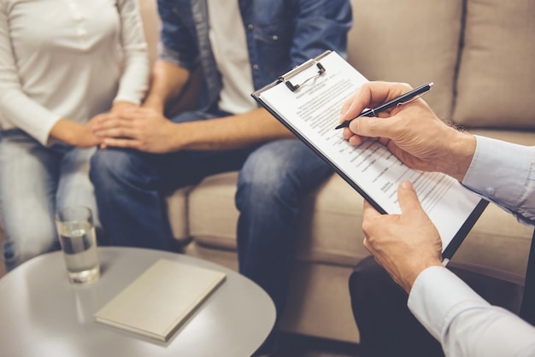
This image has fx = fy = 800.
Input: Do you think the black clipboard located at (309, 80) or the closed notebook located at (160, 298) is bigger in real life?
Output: The black clipboard.
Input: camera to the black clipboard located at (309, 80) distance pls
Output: Around 100.6 centimeters.
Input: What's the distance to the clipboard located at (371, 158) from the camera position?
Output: Around 97.7 centimeters.
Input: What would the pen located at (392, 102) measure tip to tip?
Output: Around 12.8 centimeters.
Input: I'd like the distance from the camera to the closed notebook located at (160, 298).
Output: Around 104.7 centimeters.
